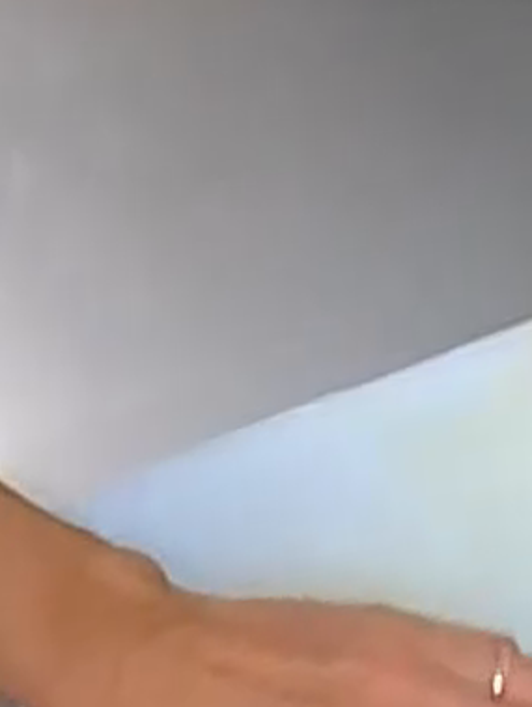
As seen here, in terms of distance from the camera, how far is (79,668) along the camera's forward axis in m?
0.389

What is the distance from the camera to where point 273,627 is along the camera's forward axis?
16.17 inches

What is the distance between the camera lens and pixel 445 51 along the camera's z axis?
63.4 cm

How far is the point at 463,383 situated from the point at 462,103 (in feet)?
0.609

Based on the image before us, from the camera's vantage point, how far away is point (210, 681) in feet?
1.269

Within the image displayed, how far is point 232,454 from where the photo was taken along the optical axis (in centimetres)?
48.9

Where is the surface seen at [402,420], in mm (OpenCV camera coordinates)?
(47, 23, 489)

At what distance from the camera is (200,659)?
0.395 metres

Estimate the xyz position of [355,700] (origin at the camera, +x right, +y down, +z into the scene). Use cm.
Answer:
(2.4, 9.0, 37.3)

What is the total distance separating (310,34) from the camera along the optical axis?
647mm

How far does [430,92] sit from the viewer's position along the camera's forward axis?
0.631 m

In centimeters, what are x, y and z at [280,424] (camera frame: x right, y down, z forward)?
(0.6, 2.4, 49.4)

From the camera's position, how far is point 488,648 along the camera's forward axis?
1.334 ft
